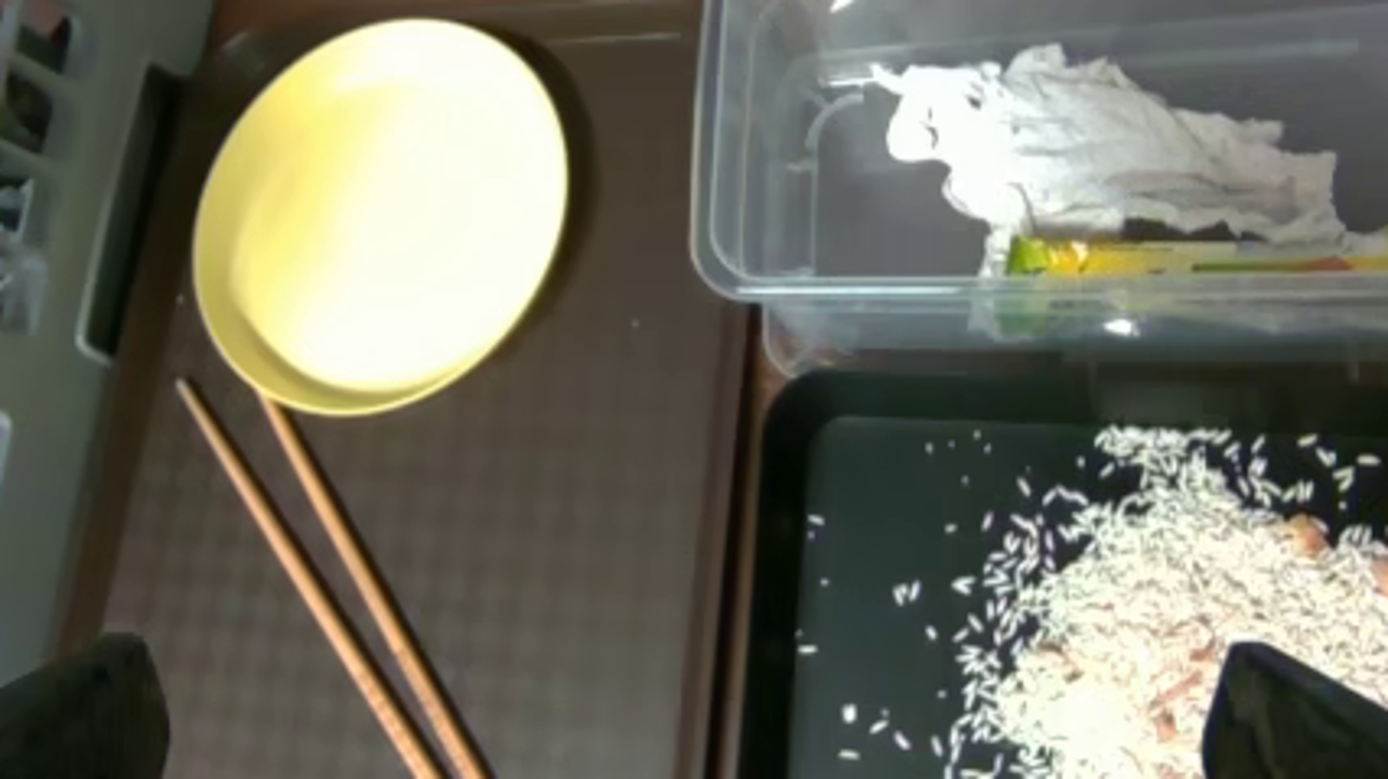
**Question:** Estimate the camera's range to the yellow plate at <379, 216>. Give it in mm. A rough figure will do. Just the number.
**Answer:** 484

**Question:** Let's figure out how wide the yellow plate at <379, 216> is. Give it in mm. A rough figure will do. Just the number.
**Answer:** 187

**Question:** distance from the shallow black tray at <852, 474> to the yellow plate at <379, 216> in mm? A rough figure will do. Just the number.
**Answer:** 244

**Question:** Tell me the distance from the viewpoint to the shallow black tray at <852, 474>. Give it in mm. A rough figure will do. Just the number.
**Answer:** 395

